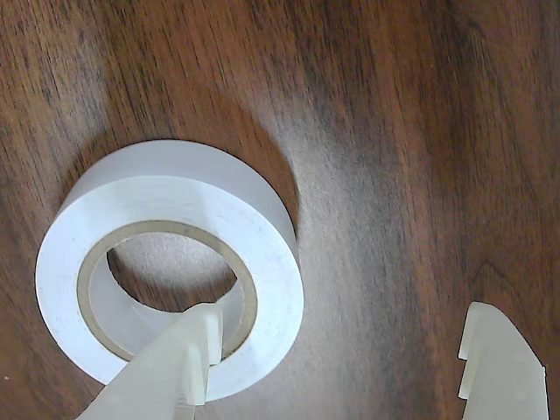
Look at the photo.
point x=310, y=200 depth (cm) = 12.1
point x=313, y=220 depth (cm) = 12.4
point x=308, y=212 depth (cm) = 12.2
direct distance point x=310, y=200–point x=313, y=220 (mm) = 12
